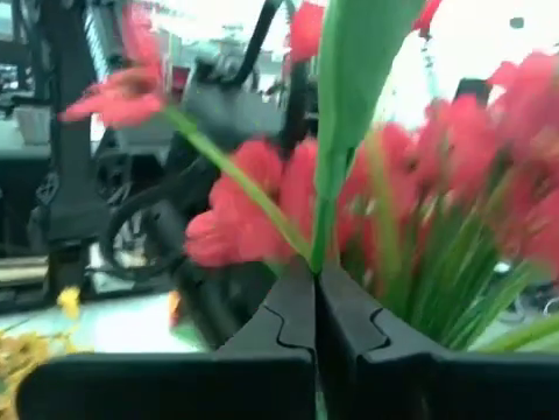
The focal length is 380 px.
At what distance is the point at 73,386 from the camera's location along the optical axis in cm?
3.4

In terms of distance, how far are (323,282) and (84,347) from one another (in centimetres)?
36.9

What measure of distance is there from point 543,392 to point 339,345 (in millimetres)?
40

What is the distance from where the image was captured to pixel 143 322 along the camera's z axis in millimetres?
421

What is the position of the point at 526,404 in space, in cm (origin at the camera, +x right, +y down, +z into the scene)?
(2.3, 1.8, 3.5)

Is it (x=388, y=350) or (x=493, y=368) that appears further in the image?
(x=388, y=350)

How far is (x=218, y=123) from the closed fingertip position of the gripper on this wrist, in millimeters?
106

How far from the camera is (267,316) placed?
0.228 feet

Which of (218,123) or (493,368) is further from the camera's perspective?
(218,123)

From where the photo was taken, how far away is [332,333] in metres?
0.08

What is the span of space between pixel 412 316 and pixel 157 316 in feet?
1.22

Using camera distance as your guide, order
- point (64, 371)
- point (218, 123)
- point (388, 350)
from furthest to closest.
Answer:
point (218, 123) > point (388, 350) > point (64, 371)

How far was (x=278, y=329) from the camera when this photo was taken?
0.07m

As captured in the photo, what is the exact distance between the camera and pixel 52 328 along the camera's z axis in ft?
1.27

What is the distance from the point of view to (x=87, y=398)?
35mm

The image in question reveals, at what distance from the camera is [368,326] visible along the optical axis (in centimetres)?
6.6

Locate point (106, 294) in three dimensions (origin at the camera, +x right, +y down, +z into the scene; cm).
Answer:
(-21.2, 10.3, 45.6)

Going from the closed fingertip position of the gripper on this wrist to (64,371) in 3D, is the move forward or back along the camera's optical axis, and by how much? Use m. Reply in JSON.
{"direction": "back", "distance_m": 0.075}

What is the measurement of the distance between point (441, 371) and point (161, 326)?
1.394 feet

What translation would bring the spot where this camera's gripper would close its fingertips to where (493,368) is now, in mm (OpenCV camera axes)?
(10, -4, -75)

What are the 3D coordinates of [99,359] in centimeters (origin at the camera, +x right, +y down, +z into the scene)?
(-1.7, 1.4, 3.5)

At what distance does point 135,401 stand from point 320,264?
6.8 centimetres

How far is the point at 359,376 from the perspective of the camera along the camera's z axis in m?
0.06

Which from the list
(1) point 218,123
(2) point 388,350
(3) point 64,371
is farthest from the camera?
(1) point 218,123
